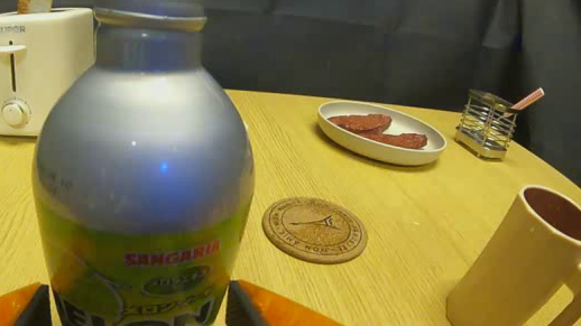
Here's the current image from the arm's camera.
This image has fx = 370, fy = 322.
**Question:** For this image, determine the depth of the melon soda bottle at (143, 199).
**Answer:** 7.3 centimeters

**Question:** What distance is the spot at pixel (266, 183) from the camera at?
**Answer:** 33.1 centimeters

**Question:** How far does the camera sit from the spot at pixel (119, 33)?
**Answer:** 7.3 centimeters

